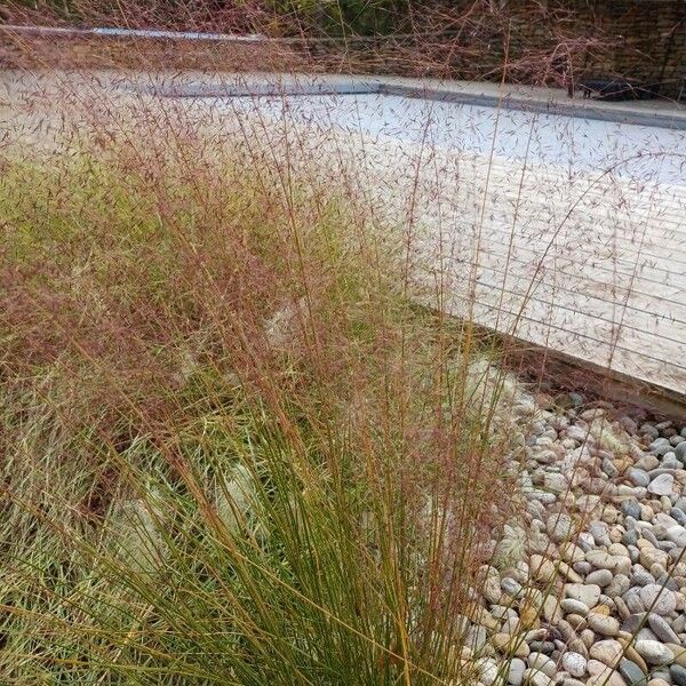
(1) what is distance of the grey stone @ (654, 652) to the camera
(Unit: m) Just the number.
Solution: 1.99
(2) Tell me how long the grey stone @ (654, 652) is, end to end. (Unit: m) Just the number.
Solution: 0.07
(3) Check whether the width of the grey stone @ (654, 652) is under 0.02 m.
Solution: nope
